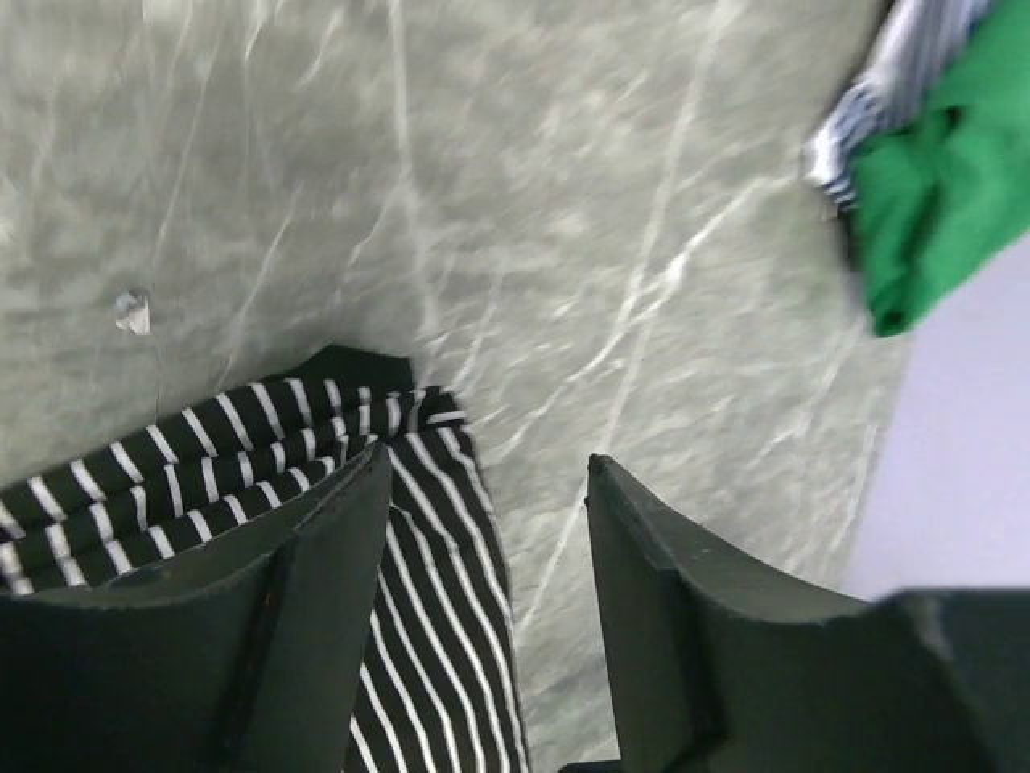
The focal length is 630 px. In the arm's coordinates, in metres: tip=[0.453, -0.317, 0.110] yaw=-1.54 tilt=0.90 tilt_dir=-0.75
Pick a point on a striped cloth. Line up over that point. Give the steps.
Striped cloth: at (219, 462)
Going straight down, the gripper lands at: (334, 390)
Offset right in the image ≈ -0.039 m
Offset up in the image ≈ -0.016 m
Image right, in the arm's axes = (cos(yaw), sin(yaw)) = (cos(-1.54), sin(-1.54)) = (0.031, -1.000)
Image up, in the arm's axes = (-sin(yaw), cos(yaw)) = (1.000, 0.031)
Move = offset right × image right + offset up × image up = -0.039 × (0.031, -1.000) + (-0.016) × (1.000, 0.031) = (-0.017, 0.039) m
Goal = tip + move = (0.453, -0.317) + (-0.017, 0.039) = (0.436, -0.278) m
Distance to move = √((-0.017)² + 0.039²) = 0.043 m
Lined up before the move (within 0.02 m)? 0.043 ≥ 0.02, so no
